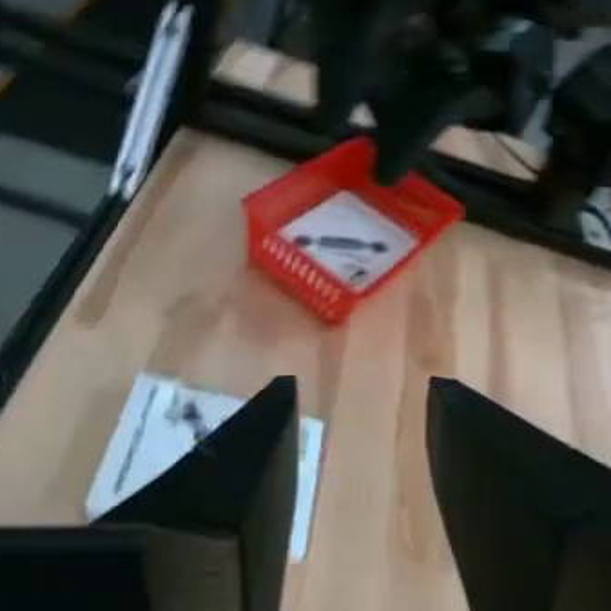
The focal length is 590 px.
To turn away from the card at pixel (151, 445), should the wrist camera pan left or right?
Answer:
right
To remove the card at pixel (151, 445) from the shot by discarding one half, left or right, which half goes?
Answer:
left
